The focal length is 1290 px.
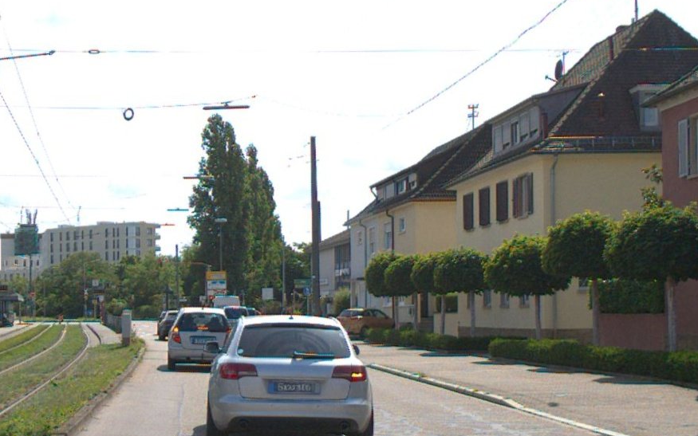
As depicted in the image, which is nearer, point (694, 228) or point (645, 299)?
point (694, 228)

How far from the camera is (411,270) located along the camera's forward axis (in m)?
51.5

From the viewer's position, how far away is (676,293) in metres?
34.9

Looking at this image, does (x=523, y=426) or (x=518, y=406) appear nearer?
(x=523, y=426)

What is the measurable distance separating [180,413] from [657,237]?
13472mm

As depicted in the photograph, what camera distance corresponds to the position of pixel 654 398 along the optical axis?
72.3 feet

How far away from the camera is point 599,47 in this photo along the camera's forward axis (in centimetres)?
5460

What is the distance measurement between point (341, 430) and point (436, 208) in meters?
53.4

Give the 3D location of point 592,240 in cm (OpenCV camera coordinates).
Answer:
(611, 56, 3324)

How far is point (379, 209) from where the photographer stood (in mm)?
72920

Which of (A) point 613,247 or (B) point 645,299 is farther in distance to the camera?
(B) point 645,299

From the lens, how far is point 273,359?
1310cm

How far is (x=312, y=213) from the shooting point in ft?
239

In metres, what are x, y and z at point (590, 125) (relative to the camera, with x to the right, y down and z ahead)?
(8.51, -3.10, 46.97)

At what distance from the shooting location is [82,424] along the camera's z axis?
1595 cm

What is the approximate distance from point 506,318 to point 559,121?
7.74 m

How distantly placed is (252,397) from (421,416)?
6.53 m

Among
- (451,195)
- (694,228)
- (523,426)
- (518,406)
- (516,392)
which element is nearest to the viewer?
(523,426)

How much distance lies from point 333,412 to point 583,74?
41256 mm

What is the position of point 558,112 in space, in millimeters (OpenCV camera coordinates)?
(7760, -3705, 49506)

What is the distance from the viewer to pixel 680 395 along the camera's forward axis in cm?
2248

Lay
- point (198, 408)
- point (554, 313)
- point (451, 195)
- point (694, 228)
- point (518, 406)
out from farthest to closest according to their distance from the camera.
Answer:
point (451, 195) > point (554, 313) > point (694, 228) > point (518, 406) > point (198, 408)

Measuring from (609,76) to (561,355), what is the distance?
58.7 ft
